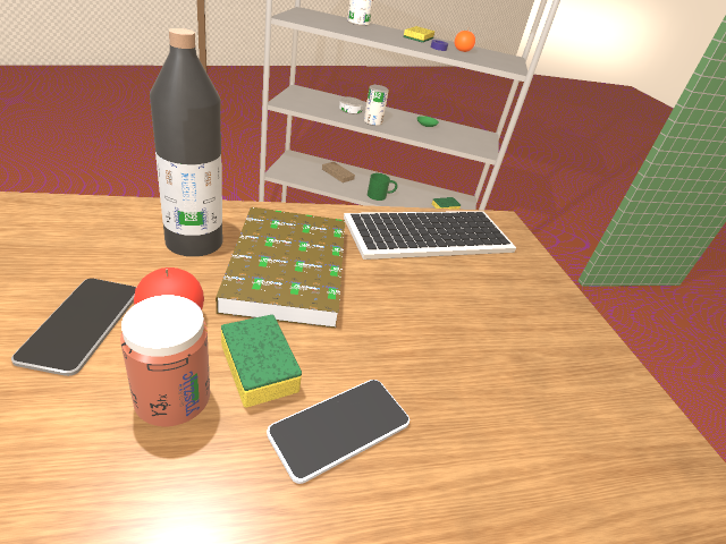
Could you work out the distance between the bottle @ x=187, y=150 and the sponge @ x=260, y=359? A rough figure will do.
Around 30 centimeters
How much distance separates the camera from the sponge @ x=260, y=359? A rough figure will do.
Around 55 centimeters
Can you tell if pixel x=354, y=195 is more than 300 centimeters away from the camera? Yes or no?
No
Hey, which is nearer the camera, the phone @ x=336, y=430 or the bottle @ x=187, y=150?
The phone
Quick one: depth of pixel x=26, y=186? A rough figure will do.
Around 202 centimeters
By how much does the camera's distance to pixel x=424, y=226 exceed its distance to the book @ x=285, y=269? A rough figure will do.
Around 19 centimeters
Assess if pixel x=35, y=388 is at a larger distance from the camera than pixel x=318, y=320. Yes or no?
No
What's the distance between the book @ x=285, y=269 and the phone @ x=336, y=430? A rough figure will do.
Around 26 centimeters
